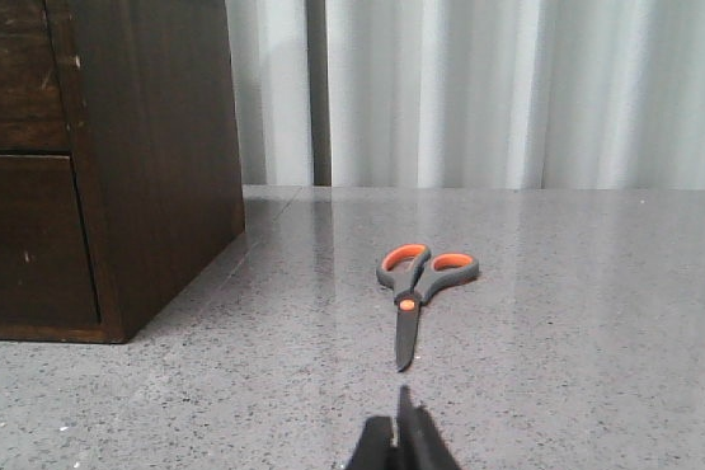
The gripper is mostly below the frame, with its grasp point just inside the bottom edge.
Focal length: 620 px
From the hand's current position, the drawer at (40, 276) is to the left.
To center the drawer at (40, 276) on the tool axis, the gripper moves 20.6 cm to the left and 4.9 cm down.
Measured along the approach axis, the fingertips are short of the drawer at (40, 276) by 24.4 cm.
